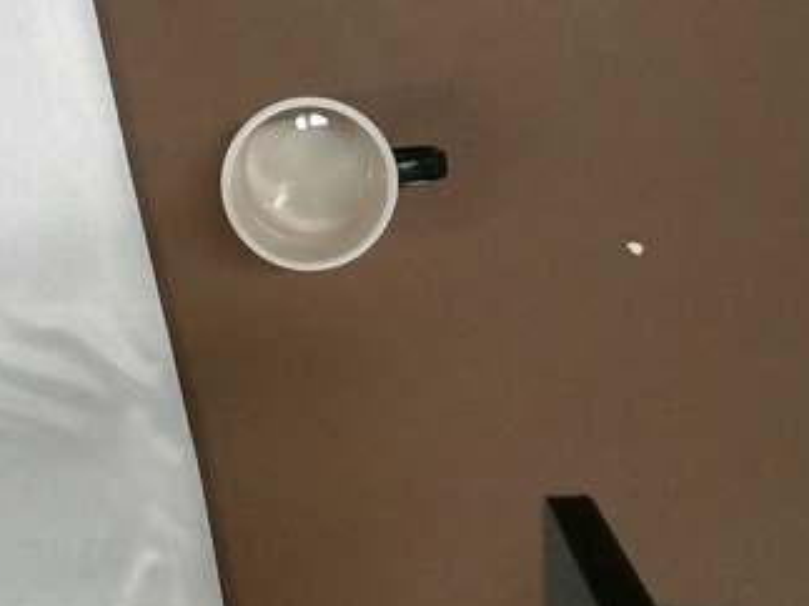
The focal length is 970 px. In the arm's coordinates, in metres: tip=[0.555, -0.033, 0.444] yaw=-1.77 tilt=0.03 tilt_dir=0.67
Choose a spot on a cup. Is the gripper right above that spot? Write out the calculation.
Cup: at (309, 184)
Where the gripper would land: (318, 190)
Gap right in the picture ≈ -0.006 m
Gap up in the picture ≈ 0.004 m
Picture right, in the arm's axes = (cos(yaw), sin(yaw)) = (cos(-1.77), sin(-1.77)) = (-0.198, -0.980)
Picture up, in the arm's axes = (-sin(yaw), cos(yaw)) = (0.980, -0.198)
Move = gap right * picture right + gap up * picture up = -0.006 * (-0.198, -0.980) + 0.004 * (0.980, -0.198) = (0.005, 0.005) m
Target = tip + move = (0.555, -0.033) + (0.005, 0.005) = (0.560, -0.028) m
Distance to move = sqrt(0.005^2 + 0.005^2) = 0.007 m
Lined up (within 0.02 m)? 0.007 < 0.02, so yes
